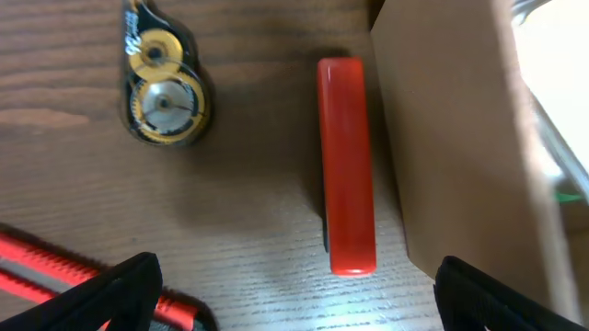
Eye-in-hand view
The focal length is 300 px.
**Question:** I want the one farther from the camera, the point at (x=447, y=234) or the point at (x=127, y=151). Return JSON.
**Answer:** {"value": "point at (x=127, y=151)"}

**Question:** Relative to the camera, is the point at (x=146, y=255) farther off than the point at (x=92, y=175)? Return JSON.
**Answer:** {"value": false}

**Question:** Find the distance between the point at (x=537, y=91) and the camera. I need it in millimetres. Return JSON.
**Answer:** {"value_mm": 166}

**Question:** Please tell me the depth of the point at (x=171, y=241) as seen from the camera. I need it in millimetres. Return JSON.
**Answer:** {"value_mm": 166}

**Question:** Is the point at (x=246, y=300) at less than 70 millimeters from the camera? Return JSON.
**Answer:** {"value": false}

**Question:** Please estimate how far the point at (x=92, y=175) lies from the point at (x=127, y=151). I need it in millimetres. Return JSON.
**Answer:** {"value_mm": 24}

